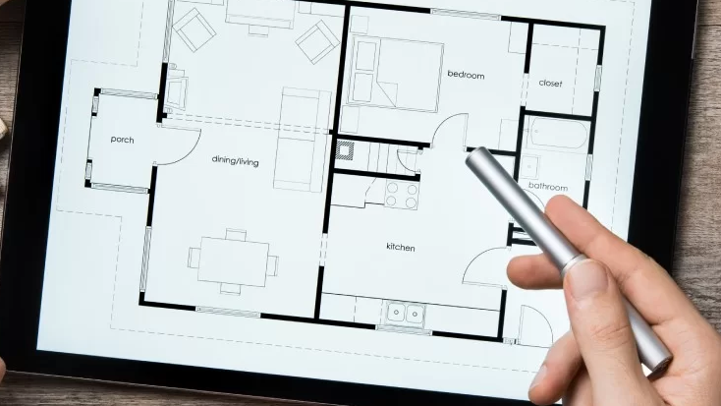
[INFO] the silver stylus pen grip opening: 1.0 centimetres
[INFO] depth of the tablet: 45.4 centimetres
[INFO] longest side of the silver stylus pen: 11.0 centimetres
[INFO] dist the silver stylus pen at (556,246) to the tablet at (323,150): 13.1 centimetres
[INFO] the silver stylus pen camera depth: 36.7 centimetres
